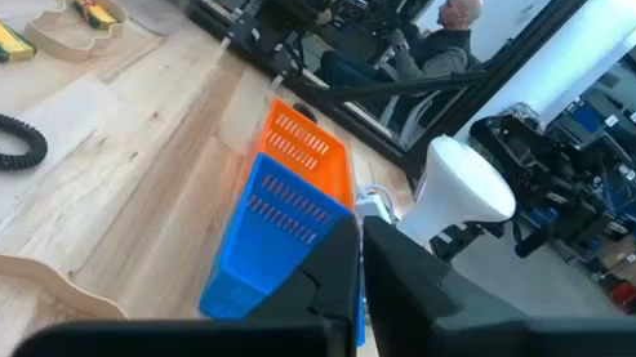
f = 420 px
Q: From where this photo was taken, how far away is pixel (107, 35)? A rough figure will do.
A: The depth is 0.47 m.
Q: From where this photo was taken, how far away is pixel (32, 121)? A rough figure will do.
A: The depth is 0.32 m.
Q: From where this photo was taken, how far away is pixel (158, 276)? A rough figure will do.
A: The depth is 0.29 m.
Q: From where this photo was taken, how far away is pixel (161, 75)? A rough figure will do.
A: The depth is 0.49 m.
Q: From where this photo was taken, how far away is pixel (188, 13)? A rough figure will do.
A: The depth is 0.69 m.
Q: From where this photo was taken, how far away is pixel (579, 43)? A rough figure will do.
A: The depth is 4.10 m.
